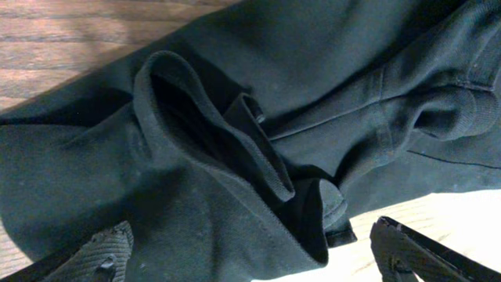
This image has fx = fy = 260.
- How far apart sideways are the gripper tips and the black garment @ 341,98, and in what direction? In centimeters, please.
- Right 5.8cm
- Distance the end effector must still advance to draw level with the black garment @ 341,98? In centimeters, please.
- 8.8cm
- Tell me whether the hand should shift up or down, as the wrist camera sees it, to point at the black garment @ 341,98.
- Up
